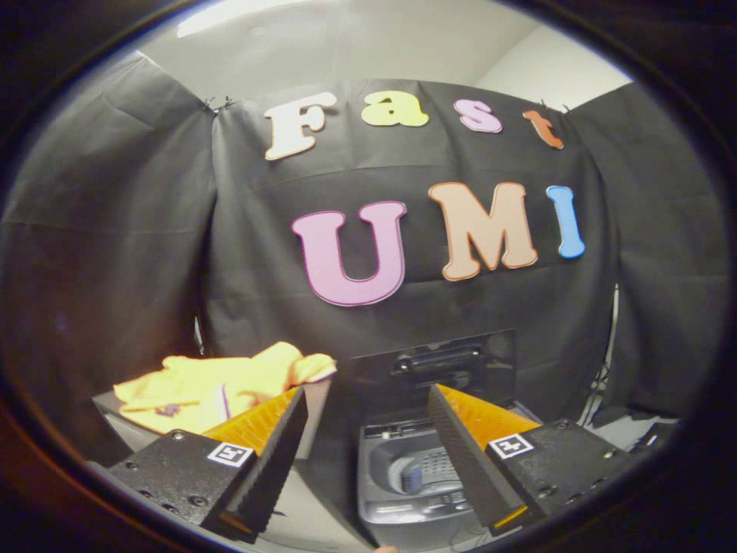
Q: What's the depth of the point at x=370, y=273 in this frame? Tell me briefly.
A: Looks like 67.3 cm.
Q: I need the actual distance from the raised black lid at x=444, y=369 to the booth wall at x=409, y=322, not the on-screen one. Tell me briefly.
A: approx 23.9 cm
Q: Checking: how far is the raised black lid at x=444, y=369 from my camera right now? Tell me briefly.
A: It's 44.3 cm away.
